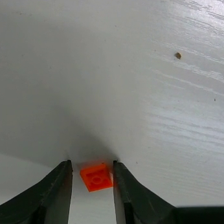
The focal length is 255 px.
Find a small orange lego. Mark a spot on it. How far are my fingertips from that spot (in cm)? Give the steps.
Where the fingertips would meet: pixel (91, 168), depth ~ 14.9 cm
Small orange lego: pixel (97, 176), depth ~ 14.7 cm
Ahead = object depth - fingertip depth = 14.7 - 14.9 = -0.2 cm
Right of the fingertips ~ 0.4 cm
Down from the fingertips ~ 0.5 cm
Straight-line distance = sqrt(ahead**2 + right**2 + down**2) = sqrt((-0.2)**2 + 0.4**2 + 0.5**2) = 0.7 cm
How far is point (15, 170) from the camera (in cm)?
15.2
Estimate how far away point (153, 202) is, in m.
0.085
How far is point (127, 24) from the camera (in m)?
0.107
